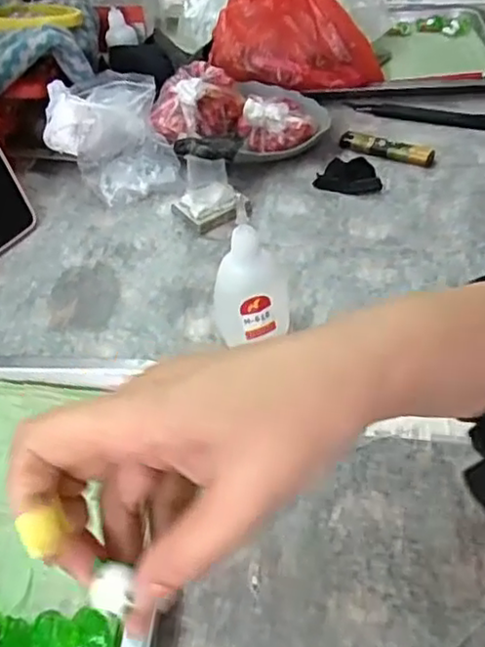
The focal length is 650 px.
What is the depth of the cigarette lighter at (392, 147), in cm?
56.1
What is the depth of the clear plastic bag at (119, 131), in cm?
55.9
